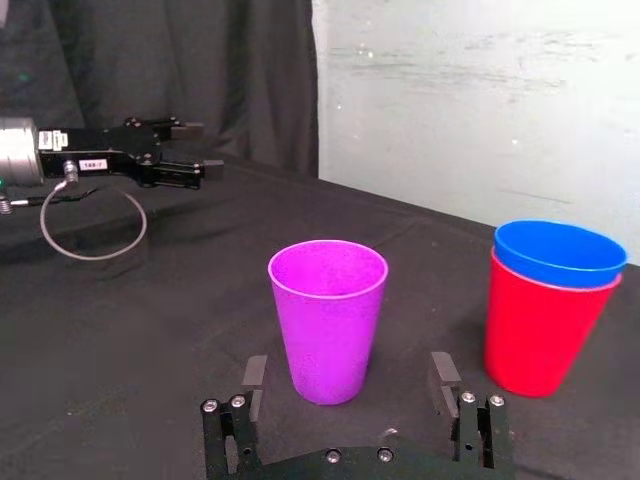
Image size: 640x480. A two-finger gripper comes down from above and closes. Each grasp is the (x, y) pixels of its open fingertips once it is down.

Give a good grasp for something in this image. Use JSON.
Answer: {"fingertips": [[252, 310], [403, 311]]}

